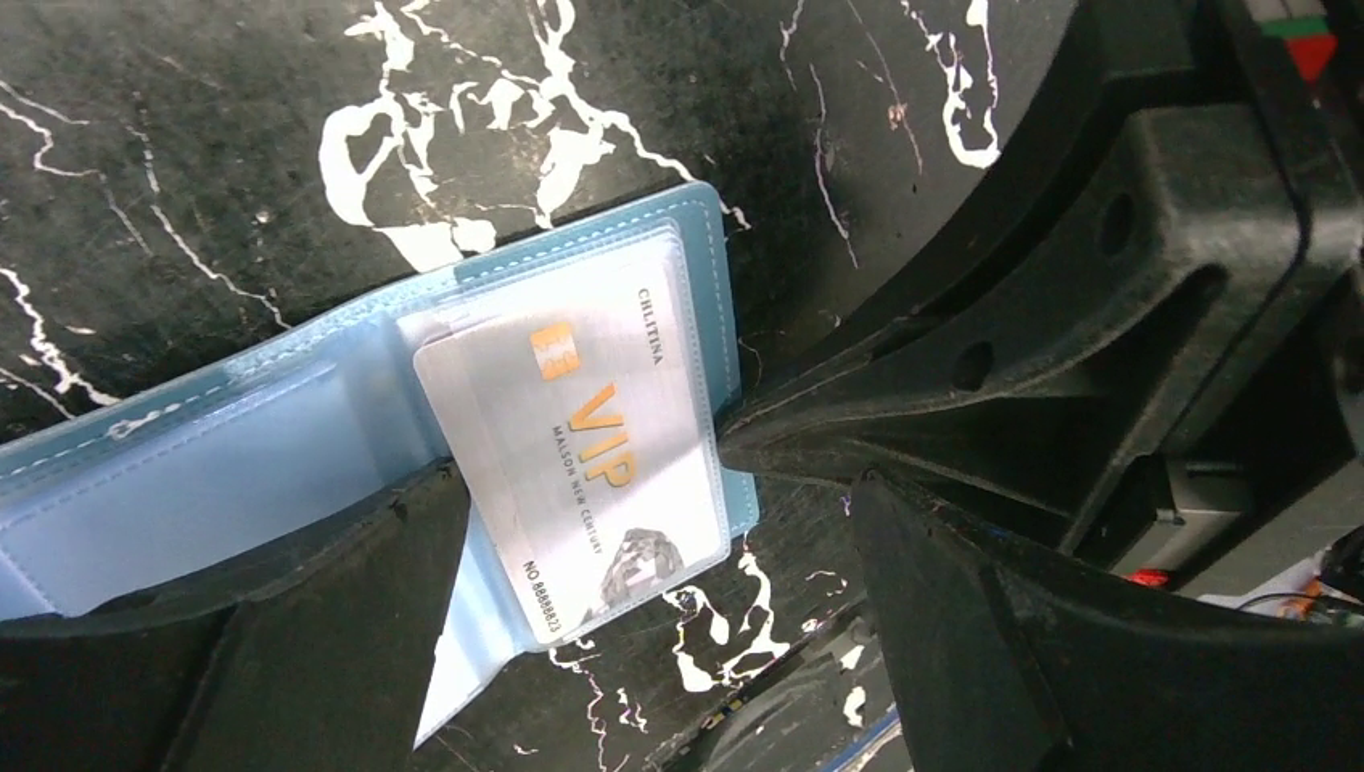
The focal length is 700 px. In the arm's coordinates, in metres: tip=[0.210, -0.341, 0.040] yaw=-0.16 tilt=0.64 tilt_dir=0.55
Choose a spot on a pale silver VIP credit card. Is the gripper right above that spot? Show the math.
Pale silver VIP credit card: at (579, 459)
Spot straight below the gripper: (627, 444)
Error right in the picture ≈ -0.012 m
Error up in the picture ≈ -0.001 m
Picture right, in the arm's axes = (cos(yaw), sin(yaw)) = (cos(-0.16), sin(-0.16)) = (0.987, -0.159)
Picture up, in the arm's axes = (-sin(yaw), cos(yaw)) = (0.159, 0.987)
Move = error right × picture right + error up × picture up = -0.012 × (0.987, -0.159) + (-0.001) × (0.159, 0.987) = (-0.012, 0.001) m
Goal = tip + move = (0.210, -0.341) + (-0.012, 0.001) = (0.198, -0.340) m
Distance to move = √((-0.012)² + 0.001²) = 0.012 m
Lined up (within 0.02 m)? 0.012 < 0.02, so yes
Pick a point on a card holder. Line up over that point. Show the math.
Card holder: at (242, 467)
Spot straight below the gripper: (627, 444)
Error right in the picture ≈ -0.075 m
Error up in the picture ≈ 0.015 m, after correcting for the viewing angle (in raw pixels, the point is below the landing spot)
Picture right, in the arm's axes = (cos(yaw), sin(yaw)) = (cos(-0.16), sin(-0.16)) = (0.987, -0.159)
Picture up, in the arm's axes = (-sin(yaw), cos(yaw)) = (0.159, 0.987)
Move = error right × picture right + error up × picture up = -0.075 × (0.987, -0.159) + 0.015 × (0.159, 0.987) = (-0.072, 0.027) m
Goal = tip + move = (0.210, -0.341) + (-0.072, 0.027) = (0.138, -0.314) m
Distance to move = √((-0.072)² + 0.027²) = 0.077 m
Lined up to begin with (within 0.02 m)? 0.077 ≥ 0.02, so no
